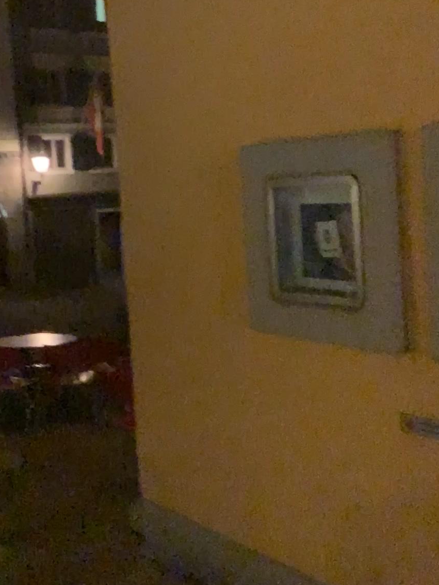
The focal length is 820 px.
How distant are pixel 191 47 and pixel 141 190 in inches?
27.8

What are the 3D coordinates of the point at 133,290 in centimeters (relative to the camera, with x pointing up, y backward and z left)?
(1, -384, 40)

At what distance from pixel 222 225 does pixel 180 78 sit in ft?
2.16

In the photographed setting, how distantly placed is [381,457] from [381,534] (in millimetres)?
265

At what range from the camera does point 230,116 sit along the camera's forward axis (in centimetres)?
317

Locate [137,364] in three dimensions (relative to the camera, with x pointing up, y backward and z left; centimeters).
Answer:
(-33, -390, 38)

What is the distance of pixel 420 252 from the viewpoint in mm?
2505

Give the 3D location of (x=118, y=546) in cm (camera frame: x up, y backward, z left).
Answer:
(-123, -417, 50)

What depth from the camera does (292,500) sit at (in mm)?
3185

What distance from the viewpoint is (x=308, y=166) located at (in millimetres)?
2831

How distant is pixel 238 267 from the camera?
128 inches

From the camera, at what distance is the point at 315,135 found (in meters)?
2.82

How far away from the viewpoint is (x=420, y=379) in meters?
2.62

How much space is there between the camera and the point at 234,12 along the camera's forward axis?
3077 millimetres

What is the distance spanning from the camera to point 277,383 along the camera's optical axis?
3170 millimetres

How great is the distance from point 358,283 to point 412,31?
2.65ft
